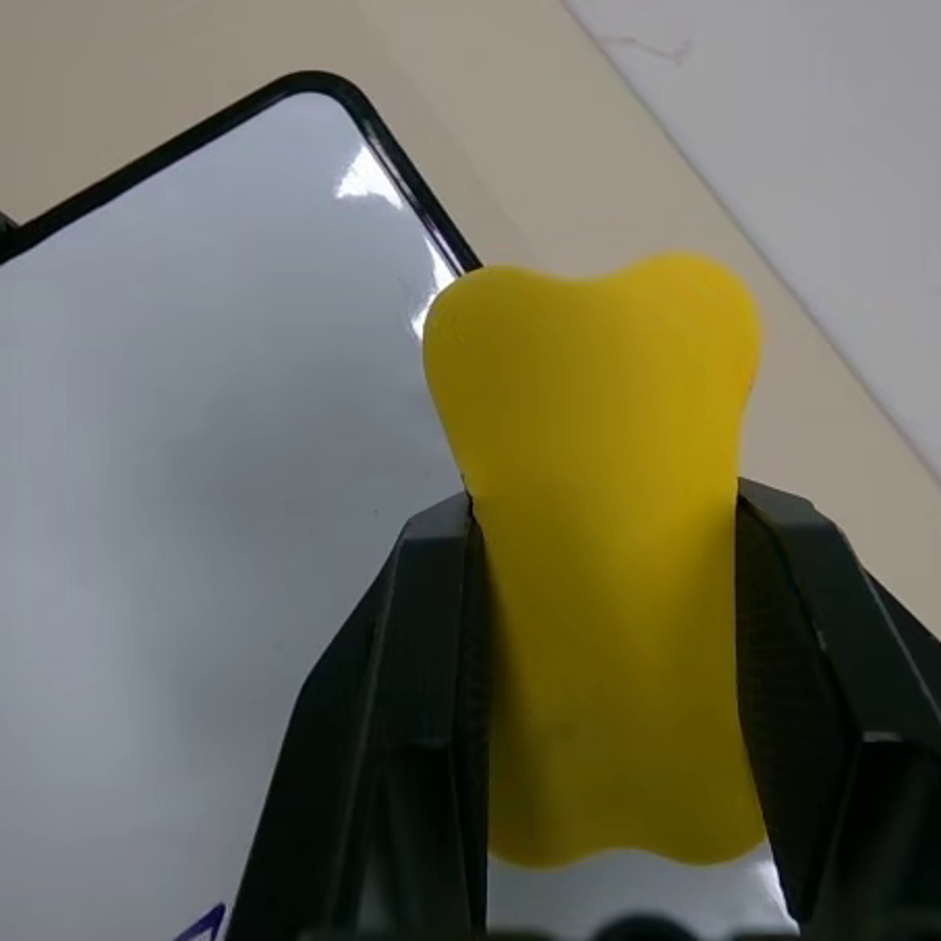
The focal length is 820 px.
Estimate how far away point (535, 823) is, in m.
0.087
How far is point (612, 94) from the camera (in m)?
0.210
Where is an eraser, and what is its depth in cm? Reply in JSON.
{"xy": [597, 571], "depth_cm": 8.4}
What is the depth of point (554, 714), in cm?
8.5
